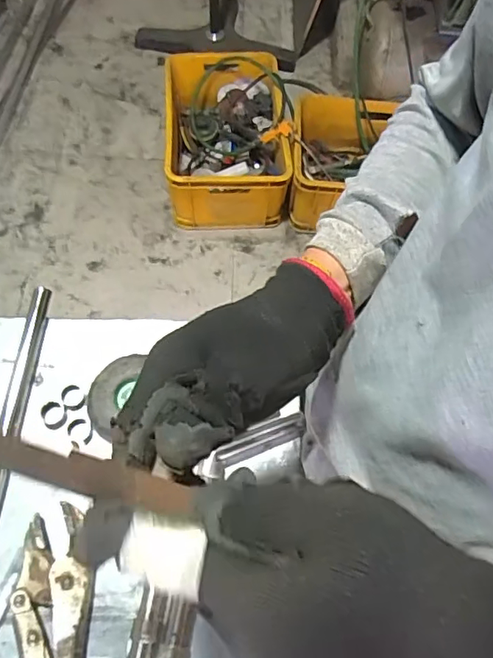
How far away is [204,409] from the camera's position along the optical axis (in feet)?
0.935

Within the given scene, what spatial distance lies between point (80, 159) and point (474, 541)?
1.677m

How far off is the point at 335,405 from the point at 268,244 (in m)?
1.334

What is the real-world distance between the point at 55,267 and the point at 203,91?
2.573 ft

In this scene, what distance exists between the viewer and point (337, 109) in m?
1.611

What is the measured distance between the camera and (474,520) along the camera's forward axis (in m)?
0.286

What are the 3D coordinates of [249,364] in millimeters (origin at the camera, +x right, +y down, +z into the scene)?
(2, 17, 278)

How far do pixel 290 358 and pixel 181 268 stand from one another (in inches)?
53.95

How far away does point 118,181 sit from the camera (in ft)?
5.662

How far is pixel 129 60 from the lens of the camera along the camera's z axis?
6.376 feet

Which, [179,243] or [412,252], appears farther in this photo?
[179,243]

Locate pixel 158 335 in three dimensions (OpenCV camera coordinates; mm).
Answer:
(-94, 4, 568)

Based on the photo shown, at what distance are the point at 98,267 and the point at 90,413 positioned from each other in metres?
1.145

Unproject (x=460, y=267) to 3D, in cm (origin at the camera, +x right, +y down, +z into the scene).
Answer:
(10.9, -3.2, 25.5)

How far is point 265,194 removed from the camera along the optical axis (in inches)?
59.64

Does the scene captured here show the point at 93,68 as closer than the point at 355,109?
No

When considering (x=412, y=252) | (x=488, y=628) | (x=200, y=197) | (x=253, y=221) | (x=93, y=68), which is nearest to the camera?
(x=488, y=628)

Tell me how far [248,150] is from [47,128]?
0.758 metres

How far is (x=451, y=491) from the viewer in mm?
290

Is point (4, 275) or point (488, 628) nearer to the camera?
point (488, 628)

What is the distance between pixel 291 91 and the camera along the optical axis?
1.965 meters

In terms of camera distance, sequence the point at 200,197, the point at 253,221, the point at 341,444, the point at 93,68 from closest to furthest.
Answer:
the point at 341,444 < the point at 200,197 < the point at 253,221 < the point at 93,68

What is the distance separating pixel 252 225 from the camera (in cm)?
167.2
